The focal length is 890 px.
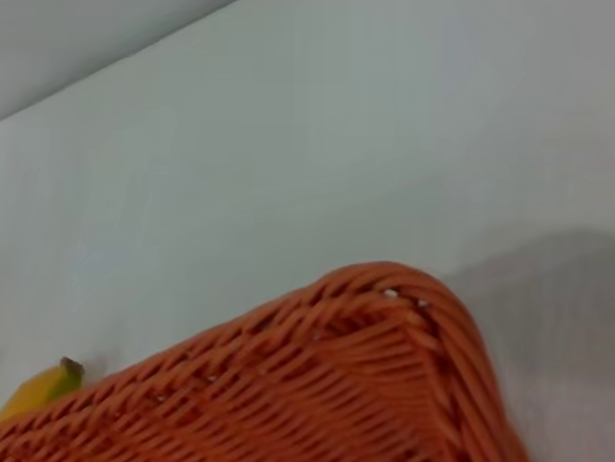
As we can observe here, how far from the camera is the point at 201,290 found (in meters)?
0.428

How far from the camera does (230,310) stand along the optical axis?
0.409 meters

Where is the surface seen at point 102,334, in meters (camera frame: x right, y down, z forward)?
(-0.109, 0.055, 0.471)

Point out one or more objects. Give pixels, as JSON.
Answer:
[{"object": "basket", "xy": [270, 461]}]

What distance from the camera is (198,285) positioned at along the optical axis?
0.431m

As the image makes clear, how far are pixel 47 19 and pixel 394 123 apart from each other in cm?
23.7

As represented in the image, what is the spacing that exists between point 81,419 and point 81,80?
336 millimetres

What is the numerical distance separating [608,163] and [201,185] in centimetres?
21.5

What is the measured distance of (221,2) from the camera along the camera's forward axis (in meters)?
0.494

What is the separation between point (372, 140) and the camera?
383 millimetres

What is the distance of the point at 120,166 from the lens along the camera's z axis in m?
0.513

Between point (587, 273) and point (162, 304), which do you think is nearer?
point (587, 273)

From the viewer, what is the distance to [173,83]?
50.3cm

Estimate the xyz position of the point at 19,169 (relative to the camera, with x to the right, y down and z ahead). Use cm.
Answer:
(-19.5, -4.2, 59.7)

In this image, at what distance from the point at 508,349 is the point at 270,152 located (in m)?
0.165

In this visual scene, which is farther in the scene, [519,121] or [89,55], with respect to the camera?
[89,55]

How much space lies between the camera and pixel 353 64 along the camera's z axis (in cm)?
40.6
